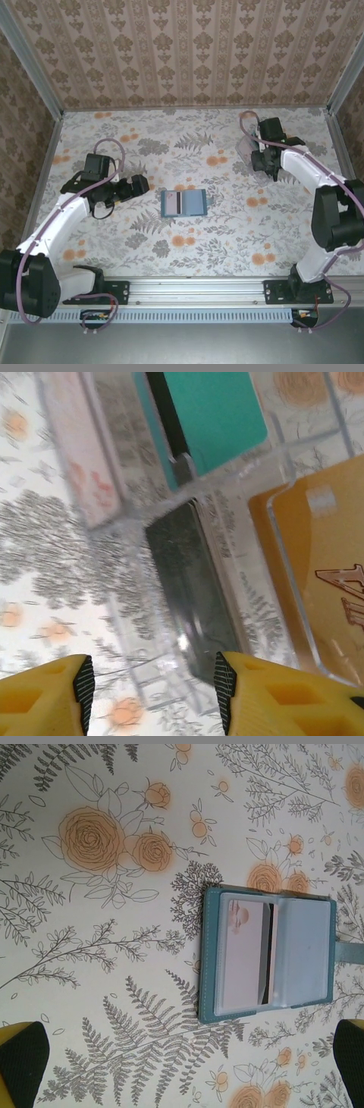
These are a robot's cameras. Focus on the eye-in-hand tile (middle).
Query: Going by the picture from the wrist, should the gripper shift up or shift down to point at the pinkish card seen at (x=82, y=443)?
Result: up
Query: Determine which is closer to the fingertips between the grey card seen at (x=194, y=583) and the teal card seen at (x=213, y=410).
Result: the grey card
Query: Please find the distance between the tray seen at (x=134, y=524) and the gripper's fingertips. A rough figure will do. Spell it out.
Result: four inches
Query: I want to point straight at the orange card seen at (x=330, y=577). In my camera view, up or down?
Result: up
Query: Project the fingertip-to-pinkish card seen at (x=82, y=443) vector onto the approach axis: how long is it? A rough figure will do. Spell it out.
Result: three inches
